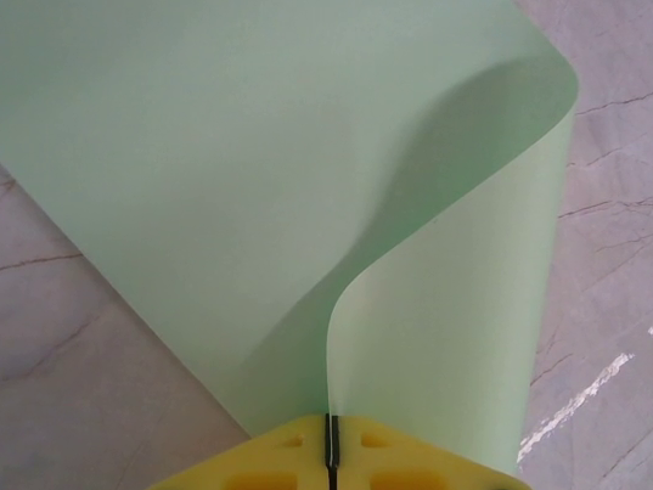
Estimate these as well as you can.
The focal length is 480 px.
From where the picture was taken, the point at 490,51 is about 101 millimeters away.
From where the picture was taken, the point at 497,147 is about 103 millimeters away.
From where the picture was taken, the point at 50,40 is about 74 millimeters away.
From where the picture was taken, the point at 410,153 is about 96 millimeters away.
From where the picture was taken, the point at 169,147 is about 80 millimeters away.
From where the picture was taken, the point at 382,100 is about 93 millimeters away.
